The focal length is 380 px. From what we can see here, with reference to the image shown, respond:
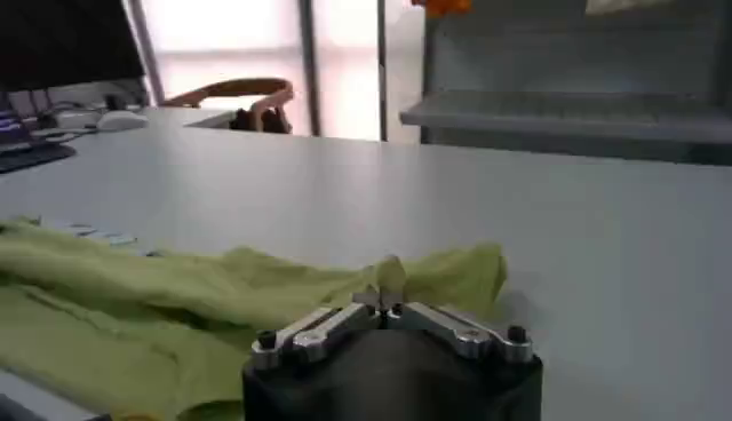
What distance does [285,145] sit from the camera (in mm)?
701

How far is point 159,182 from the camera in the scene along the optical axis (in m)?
0.558

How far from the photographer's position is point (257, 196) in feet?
1.620

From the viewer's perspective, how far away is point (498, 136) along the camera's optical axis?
1.439 m

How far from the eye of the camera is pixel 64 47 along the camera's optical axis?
39.64 inches

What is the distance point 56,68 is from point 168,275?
1.078m

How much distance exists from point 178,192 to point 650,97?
1387 millimetres

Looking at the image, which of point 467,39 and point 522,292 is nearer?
point 522,292

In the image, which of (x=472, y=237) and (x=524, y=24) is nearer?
(x=472, y=237)

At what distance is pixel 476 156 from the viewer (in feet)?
1.972

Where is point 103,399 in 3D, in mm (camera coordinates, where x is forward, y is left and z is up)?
(219, 156, -106)

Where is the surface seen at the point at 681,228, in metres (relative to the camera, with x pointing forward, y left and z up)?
(0.374, -0.310, -0.010)

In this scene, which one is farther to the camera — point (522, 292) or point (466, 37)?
point (466, 37)

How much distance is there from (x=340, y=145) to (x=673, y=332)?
543mm

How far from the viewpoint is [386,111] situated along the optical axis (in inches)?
44.52

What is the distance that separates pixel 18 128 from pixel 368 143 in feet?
2.550

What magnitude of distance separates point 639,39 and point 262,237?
1.369 m

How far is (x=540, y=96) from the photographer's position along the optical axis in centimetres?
129.6

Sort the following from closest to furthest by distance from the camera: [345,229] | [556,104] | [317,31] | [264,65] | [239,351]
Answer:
[239,351], [345,229], [556,104], [317,31], [264,65]

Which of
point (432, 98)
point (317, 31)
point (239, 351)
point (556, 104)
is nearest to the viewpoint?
point (239, 351)

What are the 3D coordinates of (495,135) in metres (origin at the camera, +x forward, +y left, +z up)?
(1.438, -0.476, 0.312)

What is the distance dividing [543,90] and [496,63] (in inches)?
7.66

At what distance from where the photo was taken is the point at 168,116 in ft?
3.386
